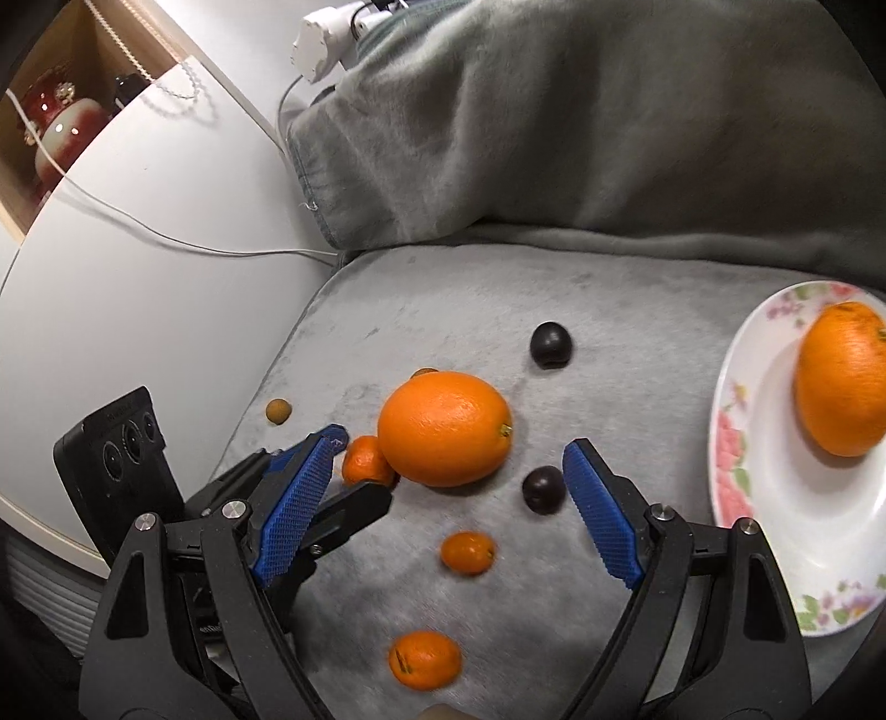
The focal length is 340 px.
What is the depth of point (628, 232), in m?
0.221
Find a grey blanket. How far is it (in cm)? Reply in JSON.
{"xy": [665, 128], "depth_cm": 13.1}
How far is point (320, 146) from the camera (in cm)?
30.4
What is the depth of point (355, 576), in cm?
18.5
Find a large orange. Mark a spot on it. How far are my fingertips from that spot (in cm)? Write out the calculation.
Where the fingertips would meet: pixel (448, 443), depth ~ 12.9 cm
Large orange: pixel (444, 426), depth ~ 16.1 cm
Ahead = object depth - fingertip depth = 16.1 - 12.9 = 3.2 cm
Right of the fingertips ~ -0.2 cm
Down from the fingertips ~ 0.0 cm
Straight-line distance = sqrt(ahead**2 + right**2 + down**2) = sqrt(3.2**2 + (-0.2)**2 + 0.0**2) = 3.2 cm
